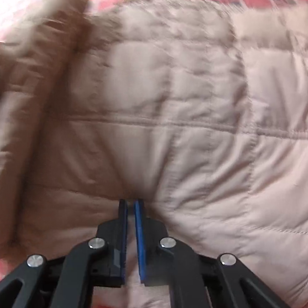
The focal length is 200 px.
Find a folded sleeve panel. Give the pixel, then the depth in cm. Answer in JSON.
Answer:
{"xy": [13, 121], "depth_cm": 9.7}

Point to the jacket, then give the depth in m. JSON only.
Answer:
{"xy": [207, 127], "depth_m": 0.109}

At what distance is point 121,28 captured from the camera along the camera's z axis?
0.128m

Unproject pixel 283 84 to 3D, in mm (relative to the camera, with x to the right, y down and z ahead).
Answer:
(85, -45, 100)

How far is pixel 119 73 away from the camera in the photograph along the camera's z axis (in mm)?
121

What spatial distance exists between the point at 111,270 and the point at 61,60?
5.36 inches

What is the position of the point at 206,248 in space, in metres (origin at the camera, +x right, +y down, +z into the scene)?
(0.032, 0.055, 0.102)

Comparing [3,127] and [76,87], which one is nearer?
[3,127]

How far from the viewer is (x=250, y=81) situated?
10.8 cm

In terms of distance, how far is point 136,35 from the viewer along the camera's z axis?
0.409 feet

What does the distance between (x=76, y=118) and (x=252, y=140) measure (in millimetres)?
113

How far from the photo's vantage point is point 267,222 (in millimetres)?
96

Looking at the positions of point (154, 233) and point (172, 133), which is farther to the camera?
point (172, 133)

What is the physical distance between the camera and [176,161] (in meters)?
0.111

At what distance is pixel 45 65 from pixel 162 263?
0.133m

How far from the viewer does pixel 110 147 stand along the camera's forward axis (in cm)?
11.7

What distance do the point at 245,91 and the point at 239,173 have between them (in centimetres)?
5.1

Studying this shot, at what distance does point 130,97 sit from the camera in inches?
4.62
